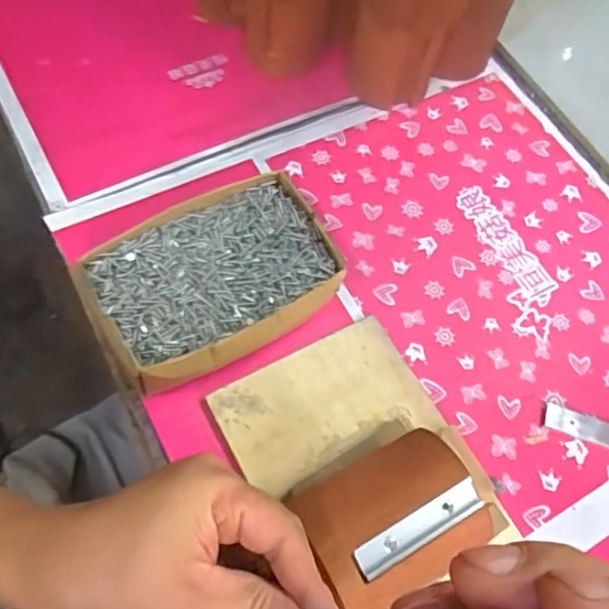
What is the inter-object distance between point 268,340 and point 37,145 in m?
0.277

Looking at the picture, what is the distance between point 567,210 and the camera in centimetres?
52.7

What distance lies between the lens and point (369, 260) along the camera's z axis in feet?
1.634

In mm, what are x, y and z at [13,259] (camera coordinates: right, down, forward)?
(-583, -90, 1200)

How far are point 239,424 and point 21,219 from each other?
1006 millimetres

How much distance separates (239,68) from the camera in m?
0.580

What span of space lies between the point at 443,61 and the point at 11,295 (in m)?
0.945

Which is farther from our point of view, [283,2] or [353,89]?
[353,89]

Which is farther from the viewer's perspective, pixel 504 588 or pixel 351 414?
pixel 351 414

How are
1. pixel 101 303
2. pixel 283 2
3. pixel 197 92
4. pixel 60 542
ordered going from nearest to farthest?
pixel 60 542, pixel 101 303, pixel 283 2, pixel 197 92

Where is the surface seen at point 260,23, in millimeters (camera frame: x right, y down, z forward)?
(-40, -254, 538)

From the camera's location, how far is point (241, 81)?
0.572 meters

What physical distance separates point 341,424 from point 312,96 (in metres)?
0.313

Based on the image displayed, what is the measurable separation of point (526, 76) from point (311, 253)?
0.330m

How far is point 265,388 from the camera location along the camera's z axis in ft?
1.429

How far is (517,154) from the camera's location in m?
0.550

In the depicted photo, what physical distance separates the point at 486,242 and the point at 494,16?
0.211 m

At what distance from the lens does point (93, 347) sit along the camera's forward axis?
1.137m

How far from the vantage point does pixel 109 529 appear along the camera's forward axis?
263 millimetres

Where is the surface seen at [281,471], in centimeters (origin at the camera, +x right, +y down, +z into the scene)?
(-1.6, 11.5, 41.1)

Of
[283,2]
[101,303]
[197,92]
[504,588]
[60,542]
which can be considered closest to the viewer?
[504,588]

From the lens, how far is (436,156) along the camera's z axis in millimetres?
550

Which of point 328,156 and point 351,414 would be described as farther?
point 328,156
